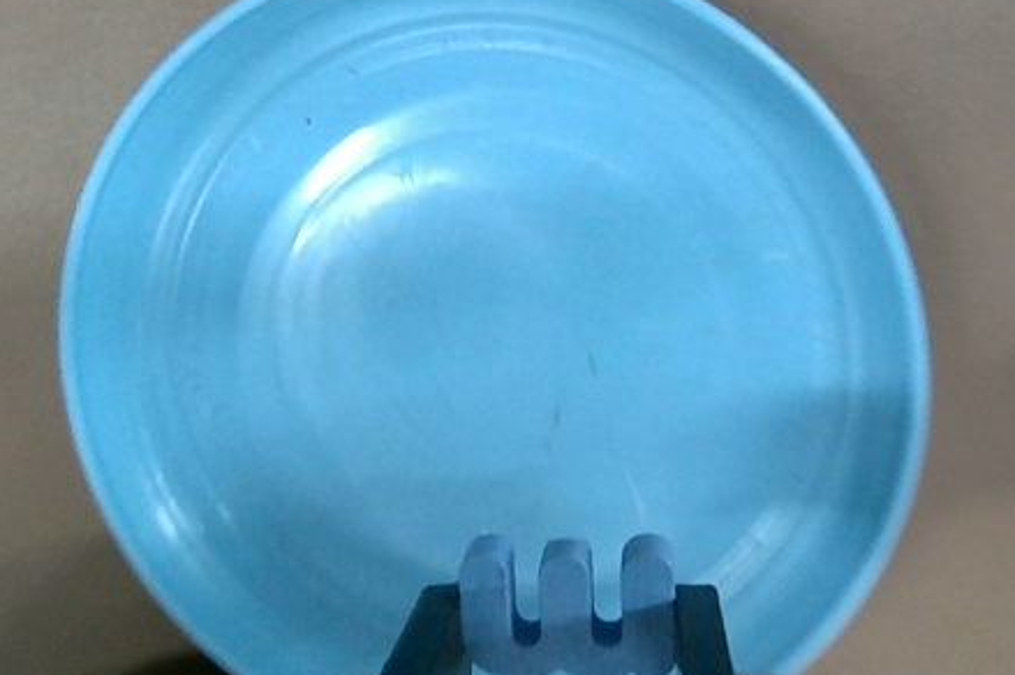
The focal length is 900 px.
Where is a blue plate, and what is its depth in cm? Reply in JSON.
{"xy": [470, 239], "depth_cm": 21.7}
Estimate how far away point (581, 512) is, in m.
0.231
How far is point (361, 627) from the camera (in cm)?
23.6
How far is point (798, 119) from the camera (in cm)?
18.8
